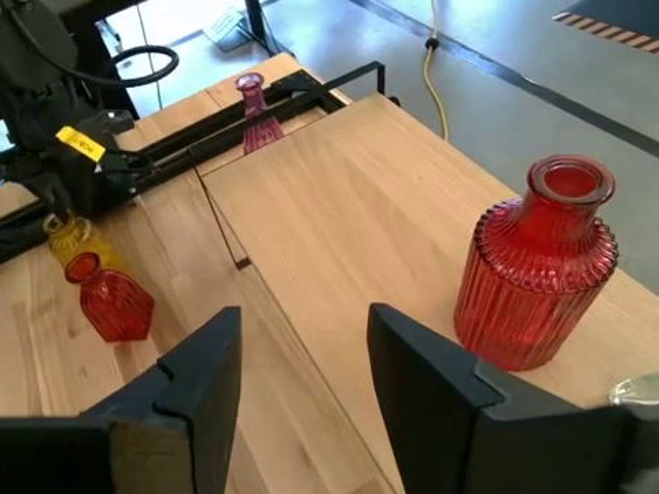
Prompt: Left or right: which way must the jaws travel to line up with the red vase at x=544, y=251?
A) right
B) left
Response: A

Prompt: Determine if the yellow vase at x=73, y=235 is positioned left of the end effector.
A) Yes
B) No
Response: A

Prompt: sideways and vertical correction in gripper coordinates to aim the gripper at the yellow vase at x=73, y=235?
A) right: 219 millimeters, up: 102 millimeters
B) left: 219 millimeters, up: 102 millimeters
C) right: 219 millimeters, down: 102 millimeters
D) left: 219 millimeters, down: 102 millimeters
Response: D

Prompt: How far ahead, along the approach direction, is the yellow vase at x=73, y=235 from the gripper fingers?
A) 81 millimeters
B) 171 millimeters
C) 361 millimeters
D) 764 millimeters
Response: C

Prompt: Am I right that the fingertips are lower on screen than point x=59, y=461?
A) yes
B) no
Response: B

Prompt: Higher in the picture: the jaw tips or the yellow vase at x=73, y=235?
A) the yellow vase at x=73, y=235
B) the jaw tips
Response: A

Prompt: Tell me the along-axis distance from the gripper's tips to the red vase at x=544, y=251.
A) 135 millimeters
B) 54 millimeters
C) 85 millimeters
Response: C

